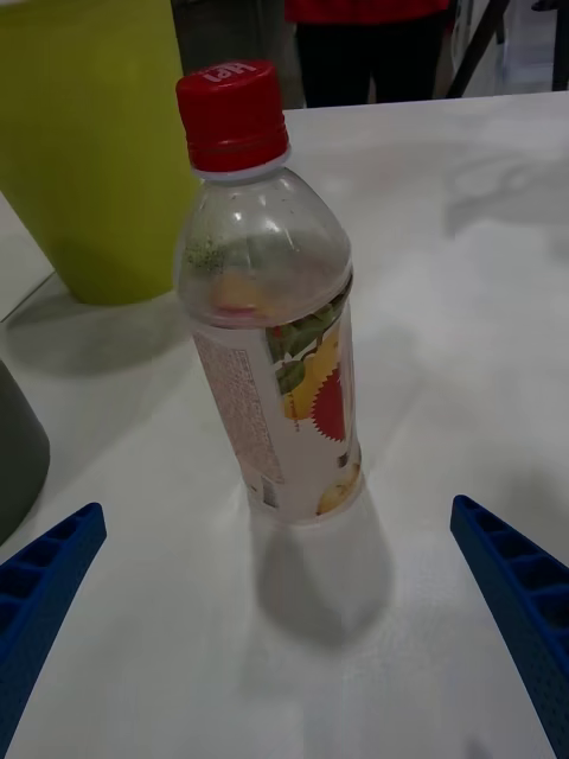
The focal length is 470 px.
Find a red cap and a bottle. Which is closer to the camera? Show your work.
Red cap: pixel (237, 114), depth ~ 12.8 cm
Bottle: pixel (266, 282), depth ~ 15.2 cm
Compare the depths: 12.8 < 15.2
Answer: red cap
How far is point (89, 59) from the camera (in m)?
0.30
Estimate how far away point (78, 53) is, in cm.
29.7
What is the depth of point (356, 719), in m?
0.19
